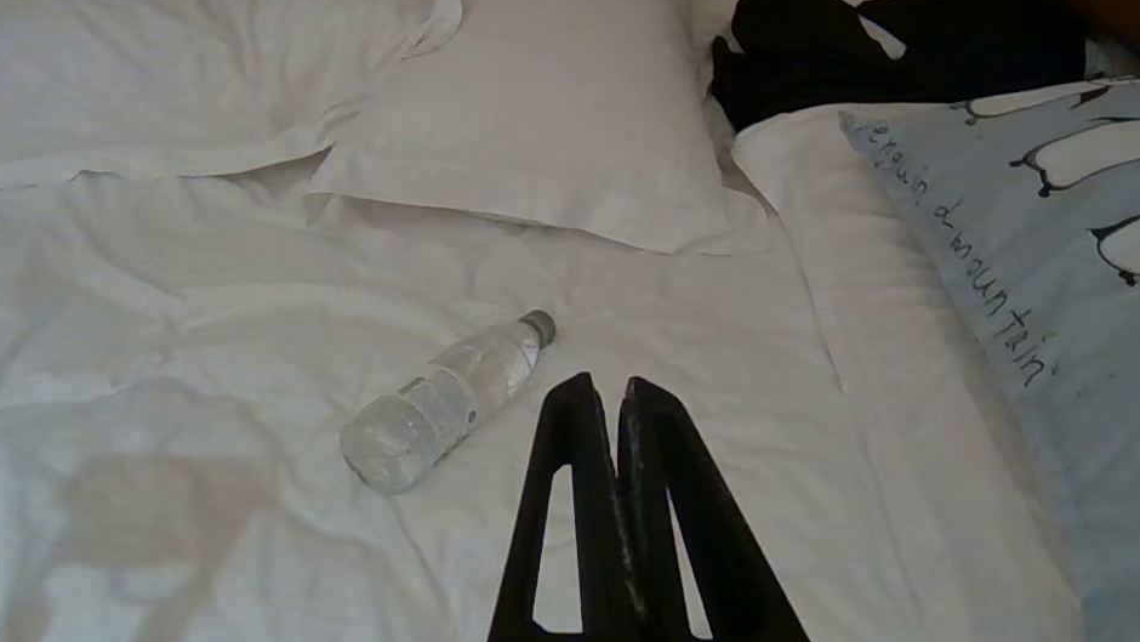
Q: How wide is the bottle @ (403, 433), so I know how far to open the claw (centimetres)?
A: Approx. 6.0 centimetres
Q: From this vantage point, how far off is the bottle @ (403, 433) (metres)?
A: Approx. 0.568 metres
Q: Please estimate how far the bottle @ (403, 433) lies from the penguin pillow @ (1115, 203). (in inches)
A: Approx. 18.9 inches
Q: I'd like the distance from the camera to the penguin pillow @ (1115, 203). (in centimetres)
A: Approx. 47.4 centimetres
